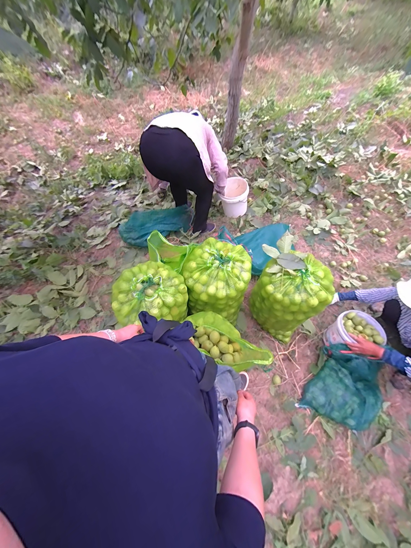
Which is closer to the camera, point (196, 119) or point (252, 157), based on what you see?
point (196, 119)

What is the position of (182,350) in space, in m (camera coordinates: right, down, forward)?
(-0.051, 0.165, 0.438)

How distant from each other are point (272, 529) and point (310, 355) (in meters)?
0.862

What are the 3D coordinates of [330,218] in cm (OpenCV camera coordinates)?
(121.1, -54.2, 196.0)

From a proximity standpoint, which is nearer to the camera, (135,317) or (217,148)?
(135,317)

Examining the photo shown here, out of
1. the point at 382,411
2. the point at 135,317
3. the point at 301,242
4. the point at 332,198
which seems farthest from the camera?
the point at 332,198

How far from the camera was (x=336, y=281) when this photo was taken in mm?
1614

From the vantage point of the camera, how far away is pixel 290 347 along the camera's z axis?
135.1 cm

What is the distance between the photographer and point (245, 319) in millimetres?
1448

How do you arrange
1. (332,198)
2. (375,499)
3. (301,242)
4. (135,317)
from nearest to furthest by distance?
(135,317), (375,499), (301,242), (332,198)

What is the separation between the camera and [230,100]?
7.265 ft

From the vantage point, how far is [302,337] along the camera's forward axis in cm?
140.4

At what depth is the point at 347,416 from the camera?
114.9 centimetres

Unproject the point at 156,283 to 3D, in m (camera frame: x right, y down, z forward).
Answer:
(-0.224, 0.042, 0.925)

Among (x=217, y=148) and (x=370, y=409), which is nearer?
(x=370, y=409)

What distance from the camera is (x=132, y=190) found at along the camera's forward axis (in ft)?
7.881

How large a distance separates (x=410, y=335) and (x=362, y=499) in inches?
34.92

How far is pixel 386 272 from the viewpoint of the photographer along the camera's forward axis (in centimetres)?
170.1

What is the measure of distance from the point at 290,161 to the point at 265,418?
2.555 m

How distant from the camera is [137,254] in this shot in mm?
1731

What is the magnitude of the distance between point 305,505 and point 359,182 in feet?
9.105

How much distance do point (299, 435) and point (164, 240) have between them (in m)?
1.292

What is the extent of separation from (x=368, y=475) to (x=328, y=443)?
8.65 inches
